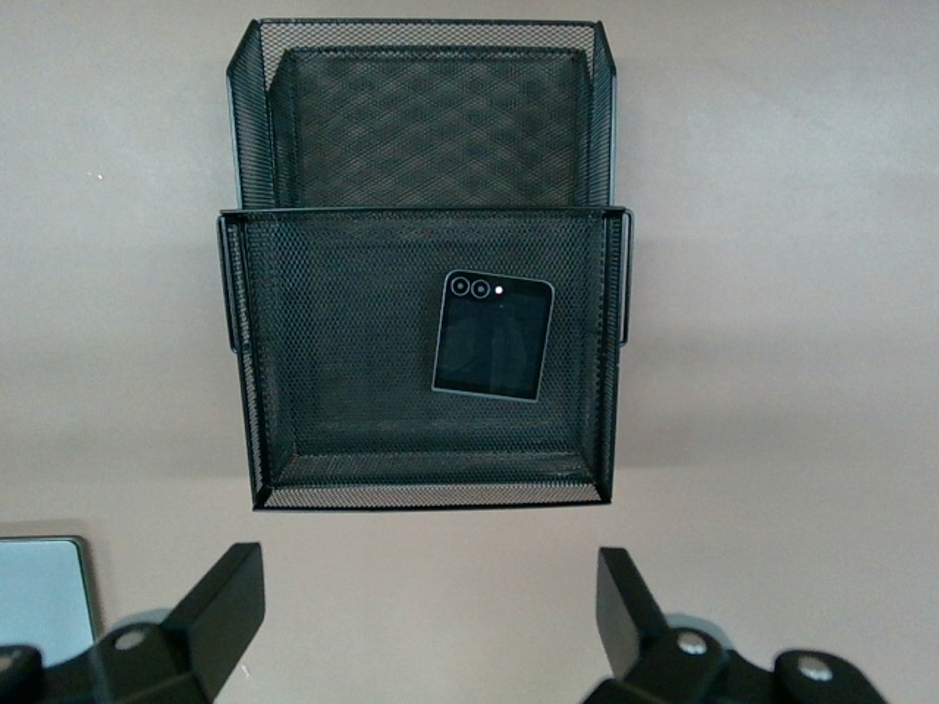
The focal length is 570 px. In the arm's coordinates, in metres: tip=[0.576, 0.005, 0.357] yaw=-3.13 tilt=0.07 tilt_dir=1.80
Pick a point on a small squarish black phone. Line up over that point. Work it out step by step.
Small squarish black phone: at (493, 314)
Spot straight below the gripper: (448, 383)
Offset right in the picture ≈ 0.031 m
Offset up in the picture ≈ 0.047 m
Picture right, in the arm's axes = (cos(yaw), sin(yaw)) = (cos(-3.13), sin(-3.13)) = (-1.000, -0.012)
Picture up, in the arm's axes = (-sin(yaw), cos(yaw)) = (0.012, -1.000)
Move = offset right * picture right + offset up * picture up = 0.031 * (-1.000, -0.012) + 0.047 * (0.012, -1.000) = (-0.030, -0.047) m
Goal = tip + move = (0.576, 0.005) + (-0.030, -0.047) = (0.546, -0.042) m
Distance to move = sqrt((-0.030)^2 + (-0.047)^2) = 0.056 m
Lined up before moving (within 0.02 m)? 0.056 >= 0.02, so no
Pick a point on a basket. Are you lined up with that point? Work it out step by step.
Basket: at (330, 286)
Spot straight below the gripper: (448, 383)
Offset right in the picture ≈ -0.100 m
Offset up in the picture ≈ 0.059 m
Picture right, in the arm's axes = (cos(yaw), sin(yaw)) = (cos(-3.13), sin(-3.13)) = (-1.000, -0.012)
Picture up, in the arm's axes = (-sin(yaw), cos(yaw)) = (0.012, -1.000)
Move = offset right * picture right + offset up * picture up = -0.100 * (-1.000, -0.012) + 0.059 * (0.012, -1.000) = (0.101, -0.058) m
Goal = tip + move = (0.576, 0.005) + (0.101, -0.058) = (0.677, -0.053) m
Distance to move = sqrt(0.101^2 + (-0.058)^2) = 0.116 m
Lined up (within 0.02 m)? 0.116 >= 0.02, so no
